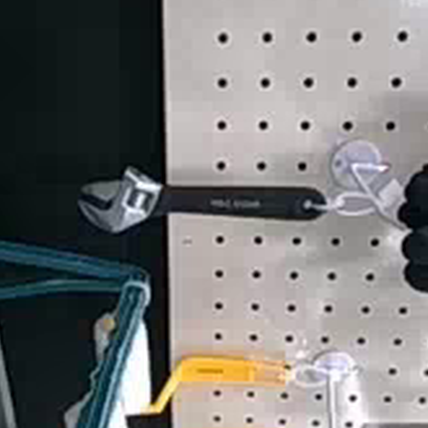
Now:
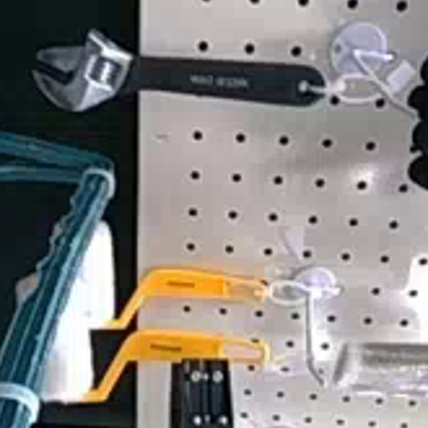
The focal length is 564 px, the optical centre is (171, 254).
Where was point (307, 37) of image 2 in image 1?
[310, 154]
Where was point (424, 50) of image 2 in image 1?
[411, 167]
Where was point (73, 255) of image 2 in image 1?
[120, 363]
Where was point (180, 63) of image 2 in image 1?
[202, 190]
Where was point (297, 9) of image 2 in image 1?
[300, 132]
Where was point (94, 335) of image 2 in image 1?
[132, 421]
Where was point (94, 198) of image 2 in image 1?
[134, 309]
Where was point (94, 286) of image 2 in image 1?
[132, 375]
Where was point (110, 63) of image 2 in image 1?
[143, 193]
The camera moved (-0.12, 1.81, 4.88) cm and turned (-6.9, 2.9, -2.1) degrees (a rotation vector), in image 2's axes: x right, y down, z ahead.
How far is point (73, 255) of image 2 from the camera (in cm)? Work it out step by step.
Same point in image 1: (120, 363)
Lens distortion: small
With the camera's turn undone = (120, 363) rotated by (6.9, -2.9, 2.1) degrees = (89, 292)
Parallax in y = 292 - 255 = 37 px
Pixels from centre = 292 - 254 = 38 px
Depth = (focal length × move down - pixels from centre × move ahead) / parallax = (564 × 1.81 - 38 × 4.88) / 37 = (1020.84 - 185.44) / 37 = 835.4 / 37 = 22.6 cm
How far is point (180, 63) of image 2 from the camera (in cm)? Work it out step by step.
Same point in image 1: (202, 190)
Lens distortion: small
With the camera's turn undone = (202, 190) rotated by (6.9, -2.9, 2.1) degrees = (177, 121)
Parallax in y = 121 - 63 = 58 px
Pixels from centre = 121 - 254 = -133 px
Depth = (focal length × move down - pixels from centre × move ahead) / parallax = (564 × 1.81 - (-133) × 4.88) / 58 = (1020.84 - (-649.04)) / 58 = 1669.88 / 58 = 28.8 cm
